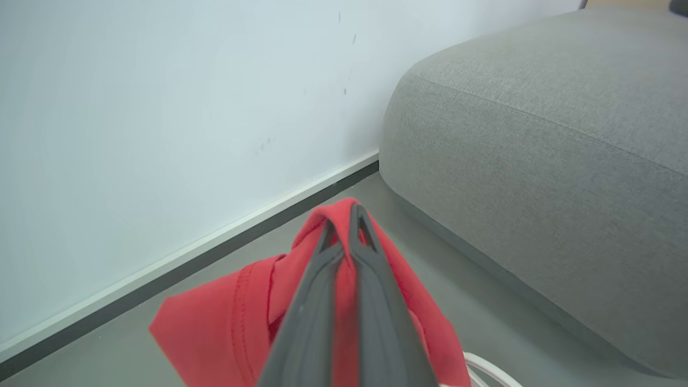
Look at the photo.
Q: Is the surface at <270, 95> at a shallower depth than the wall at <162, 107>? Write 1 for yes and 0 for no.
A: 0
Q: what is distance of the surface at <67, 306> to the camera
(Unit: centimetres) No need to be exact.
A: Looking through the camera, the surface at <67, 306> is about 39 cm away.
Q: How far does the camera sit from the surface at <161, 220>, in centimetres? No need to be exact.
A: The z-distance from the camera to the surface at <161, 220> is 42 cm.
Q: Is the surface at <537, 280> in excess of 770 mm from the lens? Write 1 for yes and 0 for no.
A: 0
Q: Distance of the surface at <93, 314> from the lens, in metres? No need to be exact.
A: From where the picture was taken, the surface at <93, 314> is about 0.41 m away.
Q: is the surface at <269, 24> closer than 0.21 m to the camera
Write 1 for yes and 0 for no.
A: 0
